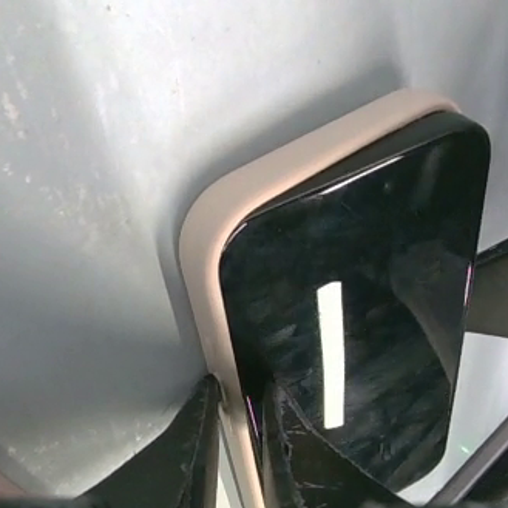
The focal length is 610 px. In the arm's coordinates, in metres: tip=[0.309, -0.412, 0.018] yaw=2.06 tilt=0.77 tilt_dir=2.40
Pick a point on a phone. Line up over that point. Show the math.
Phone: at (329, 252)
Going straight down, the gripper lands at: (240, 394)
Error right in the picture ≈ 0.018 m
Error up in the picture ≈ 0.038 m
Picture right, in the arm's axes = (cos(yaw), sin(yaw)) = (cos(2.06), sin(2.06)) = (-0.470, 0.883)
Picture up, in the arm's axes = (-sin(yaw), cos(yaw)) = (-0.883, -0.470)
Move = error right × picture right + error up × picture up = 0.018 × (-0.470, 0.883) + 0.038 × (-0.883, -0.470) = (-0.042, -0.002) m
New position = tip + move = (0.309, -0.412) + (-0.042, -0.002) = (0.267, -0.414) m
Length of the move = √((-0.042)² + (-0.002)²) = 0.042 m
Lined up before the move (within 0.02 m)? 0.042 ≥ 0.02, so no
